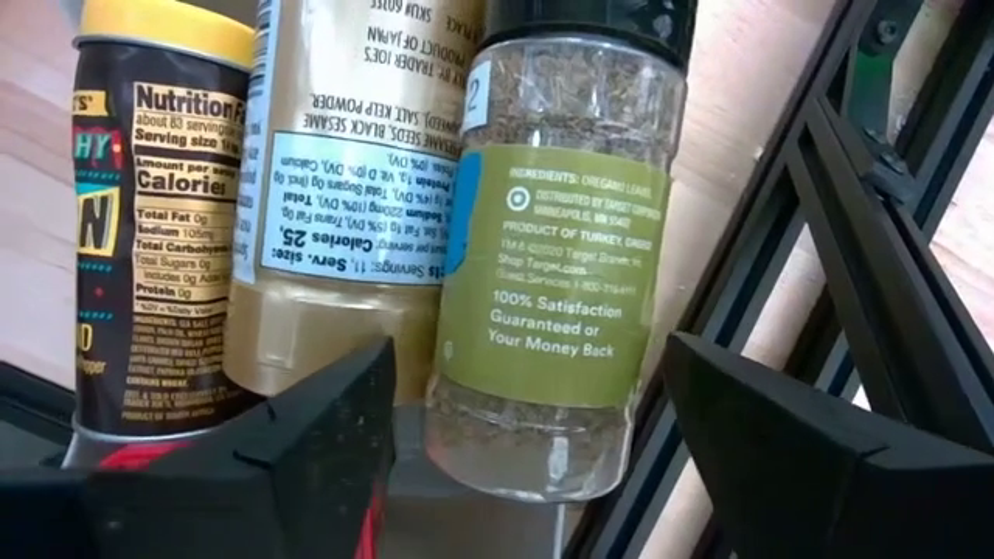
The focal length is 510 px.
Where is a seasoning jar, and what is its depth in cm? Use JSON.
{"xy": [578, 75], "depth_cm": 9.0}
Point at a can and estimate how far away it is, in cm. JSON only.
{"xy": [160, 90], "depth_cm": 11.4}
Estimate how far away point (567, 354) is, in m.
0.09
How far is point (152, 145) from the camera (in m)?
0.12
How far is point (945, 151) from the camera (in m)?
0.22
